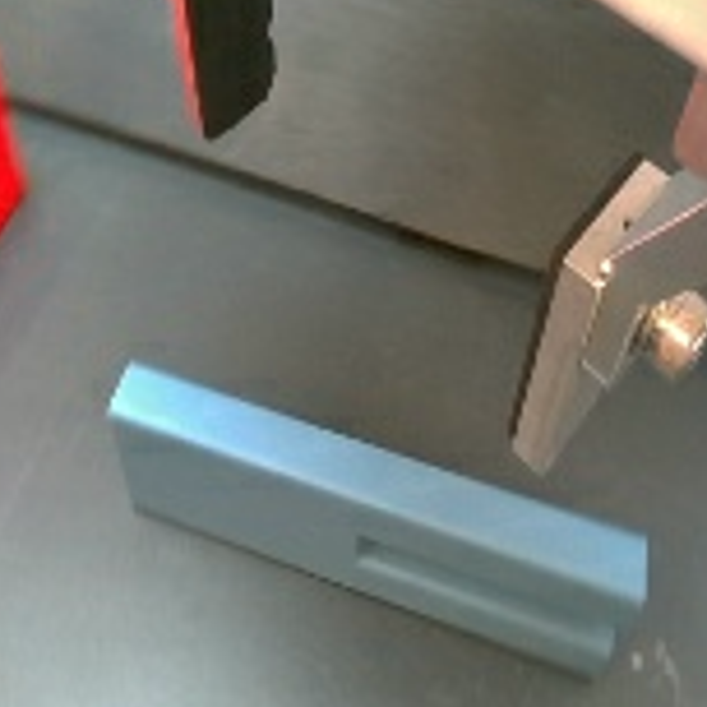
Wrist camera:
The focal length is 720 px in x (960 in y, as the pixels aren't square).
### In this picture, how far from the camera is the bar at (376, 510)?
19 cm.

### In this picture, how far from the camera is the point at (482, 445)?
25 cm.

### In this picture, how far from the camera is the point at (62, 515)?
23 cm.

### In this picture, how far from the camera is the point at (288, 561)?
22 cm.

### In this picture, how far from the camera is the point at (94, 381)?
26 cm.

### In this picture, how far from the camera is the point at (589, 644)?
20 cm.

